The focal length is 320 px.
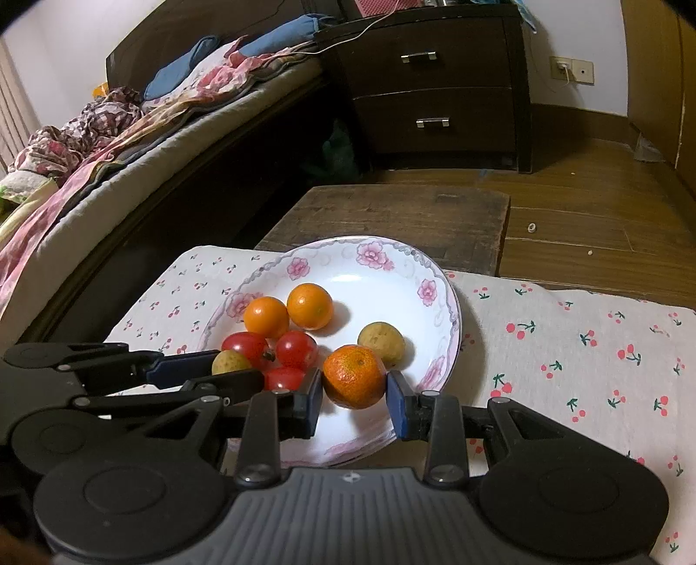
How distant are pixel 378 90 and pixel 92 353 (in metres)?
0.91

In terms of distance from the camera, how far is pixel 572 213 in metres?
0.64

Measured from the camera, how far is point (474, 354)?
19.5 centimetres

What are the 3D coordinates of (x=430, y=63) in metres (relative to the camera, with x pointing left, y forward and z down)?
(-0.203, 0.654, -0.616)

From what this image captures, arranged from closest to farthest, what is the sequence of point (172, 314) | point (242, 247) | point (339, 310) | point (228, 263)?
point (339, 310), point (172, 314), point (228, 263), point (242, 247)

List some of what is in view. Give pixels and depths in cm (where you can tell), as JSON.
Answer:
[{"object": "bed", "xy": [109, 144]}, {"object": "mandarin", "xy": [355, 376], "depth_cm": 13.9}, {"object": "cherry-print cloth", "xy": [587, 348], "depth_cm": 16.5}, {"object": "yellow-brown fruit", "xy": [382, 343], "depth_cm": 18.8}, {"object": "white plate", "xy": [392, 283], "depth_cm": 24.1}]

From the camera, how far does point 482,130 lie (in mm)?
752

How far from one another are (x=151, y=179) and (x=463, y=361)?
0.49 m

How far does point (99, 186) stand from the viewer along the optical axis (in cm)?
34.1

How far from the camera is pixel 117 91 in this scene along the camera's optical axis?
85.8cm

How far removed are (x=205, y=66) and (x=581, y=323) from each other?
132.6 centimetres

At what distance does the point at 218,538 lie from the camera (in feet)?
0.12

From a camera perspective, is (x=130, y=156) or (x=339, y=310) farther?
(x=130, y=156)

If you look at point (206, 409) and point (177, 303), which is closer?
point (206, 409)

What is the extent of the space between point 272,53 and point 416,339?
3.280 ft

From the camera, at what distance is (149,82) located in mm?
1069

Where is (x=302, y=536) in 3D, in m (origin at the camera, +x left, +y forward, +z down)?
(0.008, 0.040, 0.036)

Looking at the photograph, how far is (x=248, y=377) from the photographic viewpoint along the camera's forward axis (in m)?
0.17
